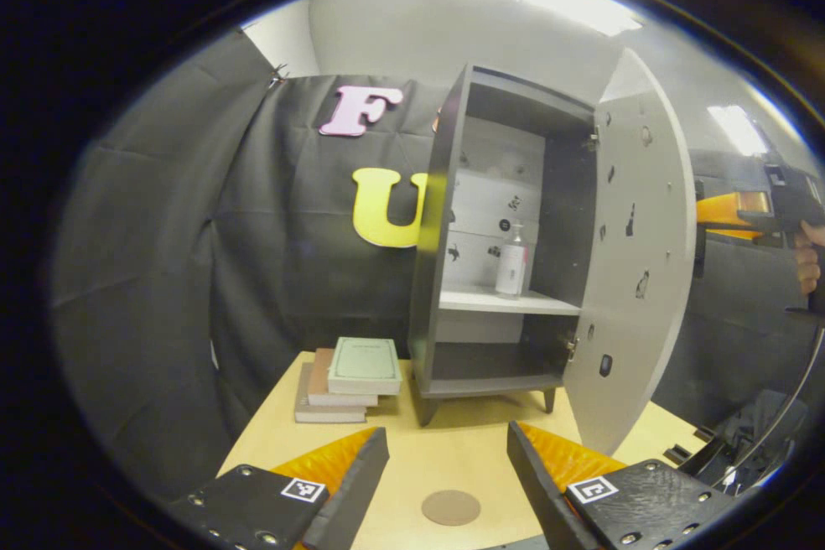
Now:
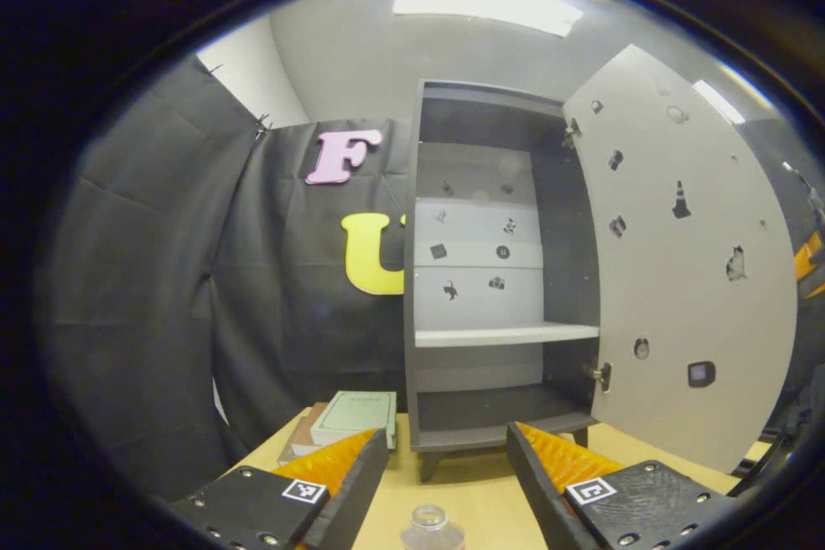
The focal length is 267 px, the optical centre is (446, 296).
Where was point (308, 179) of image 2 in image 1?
[323, 129]
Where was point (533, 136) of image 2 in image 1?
[554, 126]
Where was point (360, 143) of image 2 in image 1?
[380, 100]
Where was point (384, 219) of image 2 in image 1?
[395, 176]
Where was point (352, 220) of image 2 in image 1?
[364, 173]
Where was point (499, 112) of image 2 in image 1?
[534, 104]
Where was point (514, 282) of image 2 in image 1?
[509, 252]
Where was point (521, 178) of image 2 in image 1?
[532, 161]
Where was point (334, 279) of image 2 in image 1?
[340, 228]
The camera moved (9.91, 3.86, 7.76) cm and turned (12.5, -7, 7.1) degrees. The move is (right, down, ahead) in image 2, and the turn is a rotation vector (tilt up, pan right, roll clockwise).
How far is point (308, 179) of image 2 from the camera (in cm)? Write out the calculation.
Match in image 1: (323, 129)
Lens distortion: too large to triangulate
Estimated depth ≈ 84.6 cm
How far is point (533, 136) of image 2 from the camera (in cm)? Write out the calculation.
Match in image 1: (554, 126)
Lens distortion: too large to triangulate
Estimated depth ≈ 61.9 cm
